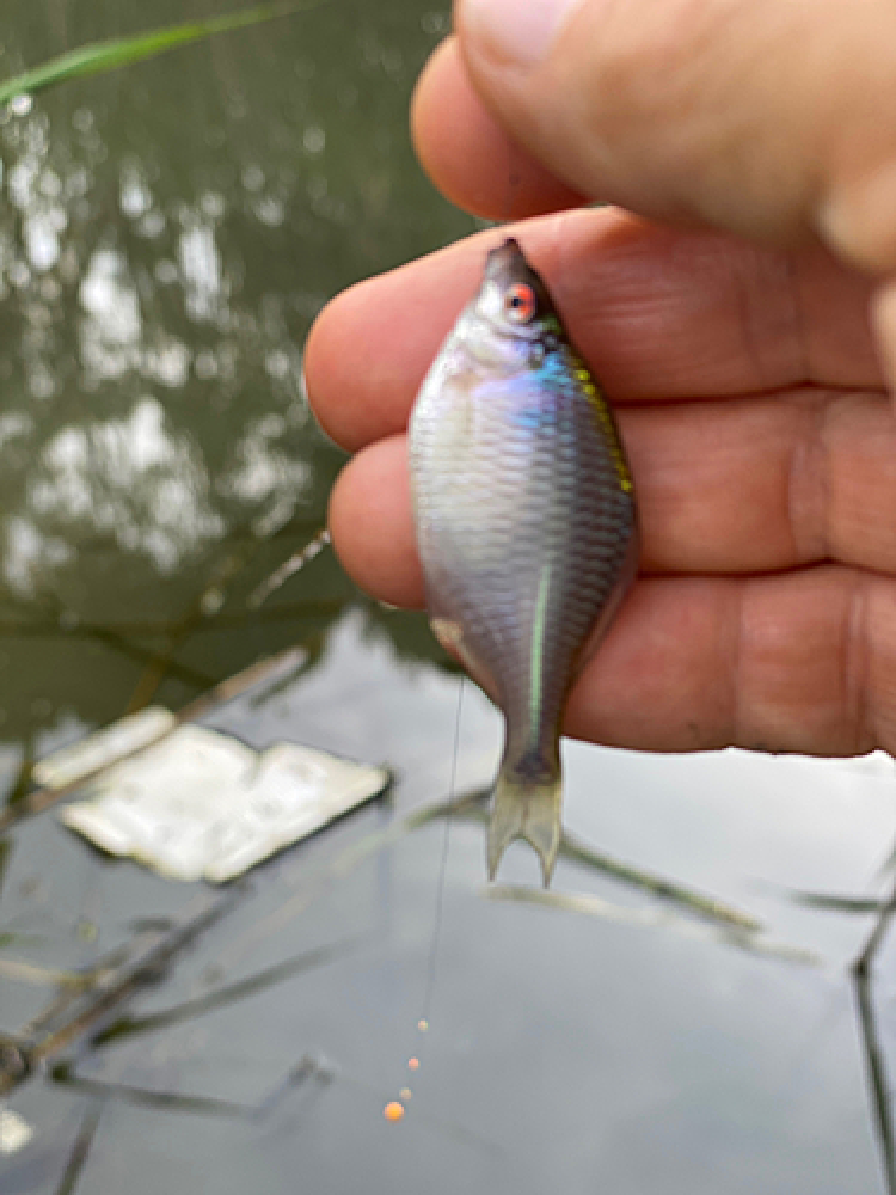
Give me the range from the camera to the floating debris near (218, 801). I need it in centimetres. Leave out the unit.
53.3
